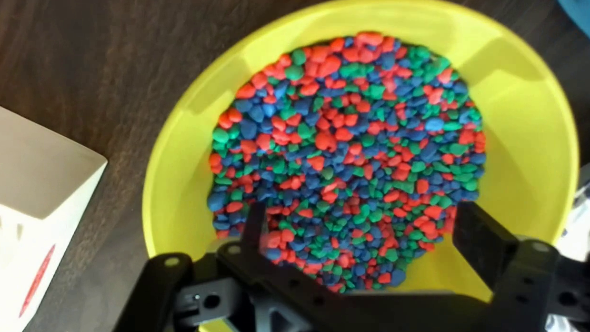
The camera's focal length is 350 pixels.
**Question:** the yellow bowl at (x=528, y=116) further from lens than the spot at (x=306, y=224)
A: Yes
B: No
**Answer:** B

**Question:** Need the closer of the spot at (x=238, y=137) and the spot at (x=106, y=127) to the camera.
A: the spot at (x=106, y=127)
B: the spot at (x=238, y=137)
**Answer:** B

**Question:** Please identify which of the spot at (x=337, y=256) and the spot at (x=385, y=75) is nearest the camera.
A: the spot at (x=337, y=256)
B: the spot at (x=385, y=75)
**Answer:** B

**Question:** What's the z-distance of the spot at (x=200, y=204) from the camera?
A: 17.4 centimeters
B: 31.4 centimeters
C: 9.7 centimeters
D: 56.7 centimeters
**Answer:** A

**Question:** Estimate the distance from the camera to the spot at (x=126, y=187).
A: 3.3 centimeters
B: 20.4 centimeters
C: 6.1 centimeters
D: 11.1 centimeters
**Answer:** B

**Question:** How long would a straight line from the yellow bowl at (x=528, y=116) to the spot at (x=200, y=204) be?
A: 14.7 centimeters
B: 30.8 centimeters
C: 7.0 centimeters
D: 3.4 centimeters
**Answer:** A

